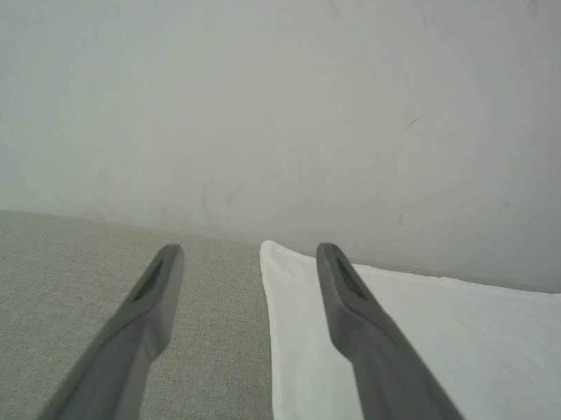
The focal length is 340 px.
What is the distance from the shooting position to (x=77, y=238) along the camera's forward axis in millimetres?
308

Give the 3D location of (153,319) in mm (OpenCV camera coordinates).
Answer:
(-28, 25, 75)

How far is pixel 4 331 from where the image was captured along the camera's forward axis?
7.67 inches

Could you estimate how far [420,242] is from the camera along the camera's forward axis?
1.588 ft

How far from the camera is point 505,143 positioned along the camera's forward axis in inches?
16.27

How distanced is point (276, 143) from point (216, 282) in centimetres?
21.2

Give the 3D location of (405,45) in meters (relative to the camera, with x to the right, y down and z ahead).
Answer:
(0.133, -0.175, 0.365)

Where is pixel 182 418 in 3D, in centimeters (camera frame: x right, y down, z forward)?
(-4.9, 10.4, 16.6)

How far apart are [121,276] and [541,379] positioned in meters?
0.30

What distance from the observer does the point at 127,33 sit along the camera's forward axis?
36.6 cm

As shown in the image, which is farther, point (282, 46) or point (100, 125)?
point (100, 125)

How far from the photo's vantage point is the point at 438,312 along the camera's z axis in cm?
27.7

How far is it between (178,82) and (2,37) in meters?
0.21

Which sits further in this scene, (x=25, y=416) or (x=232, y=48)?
(x=232, y=48)

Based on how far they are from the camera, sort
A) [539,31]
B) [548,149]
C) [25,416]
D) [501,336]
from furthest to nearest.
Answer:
[548,149] > [539,31] > [501,336] > [25,416]

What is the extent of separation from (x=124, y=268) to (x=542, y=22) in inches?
18.53

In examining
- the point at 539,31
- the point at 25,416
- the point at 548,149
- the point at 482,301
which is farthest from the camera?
the point at 548,149

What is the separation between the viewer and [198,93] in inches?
15.61

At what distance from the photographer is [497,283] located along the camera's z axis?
0.51 m

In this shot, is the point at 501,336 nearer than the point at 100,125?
Yes

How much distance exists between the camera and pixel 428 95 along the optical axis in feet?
1.28

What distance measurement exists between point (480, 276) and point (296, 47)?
0.41 meters

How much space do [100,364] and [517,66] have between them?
462 millimetres
